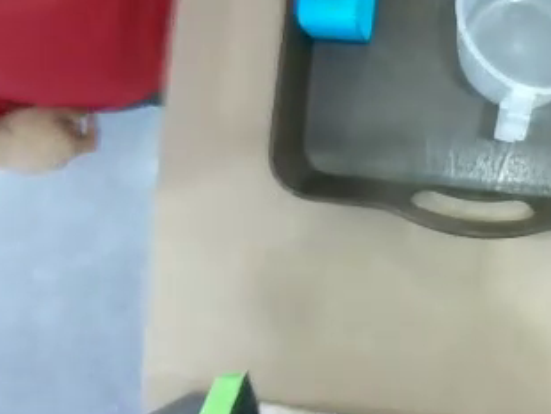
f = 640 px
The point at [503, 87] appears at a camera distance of 0.335 m.
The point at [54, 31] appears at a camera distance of 0.483 m.
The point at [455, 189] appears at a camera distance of 0.438 m.
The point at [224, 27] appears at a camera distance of 0.479 m.
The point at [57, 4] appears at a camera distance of 0.469 m.
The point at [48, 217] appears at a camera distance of 1.601 m.
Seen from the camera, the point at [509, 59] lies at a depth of 0.423 m.
